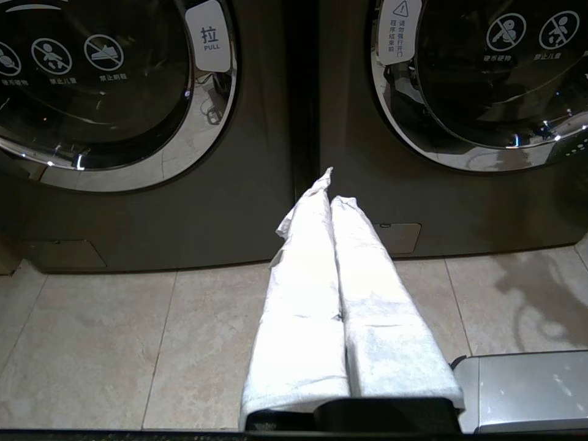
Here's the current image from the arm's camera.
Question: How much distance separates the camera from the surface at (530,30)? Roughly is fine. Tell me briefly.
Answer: Its depth is about 0.57 m.

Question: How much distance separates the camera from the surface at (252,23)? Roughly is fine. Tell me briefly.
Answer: Its depth is about 0.58 m.

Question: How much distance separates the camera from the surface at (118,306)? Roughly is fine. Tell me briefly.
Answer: Its depth is about 0.97 m.

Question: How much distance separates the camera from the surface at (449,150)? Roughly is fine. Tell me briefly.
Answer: Its depth is about 0.72 m.

